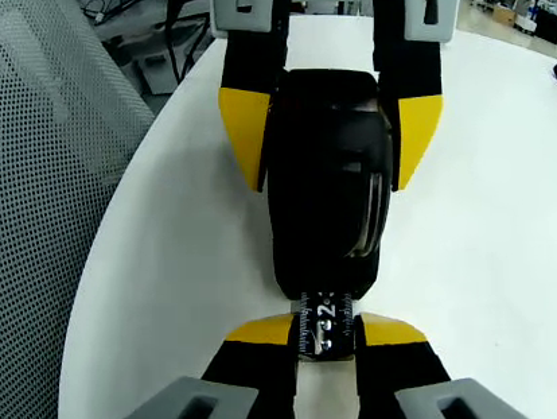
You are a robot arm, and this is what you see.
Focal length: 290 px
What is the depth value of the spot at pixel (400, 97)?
9.9 cm
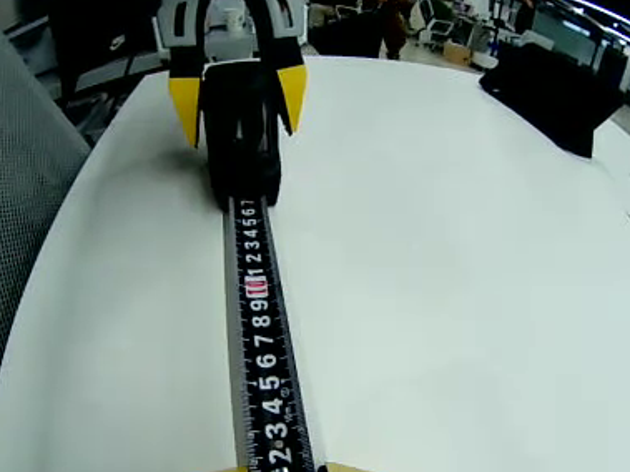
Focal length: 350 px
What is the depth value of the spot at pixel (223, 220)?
21.6 cm
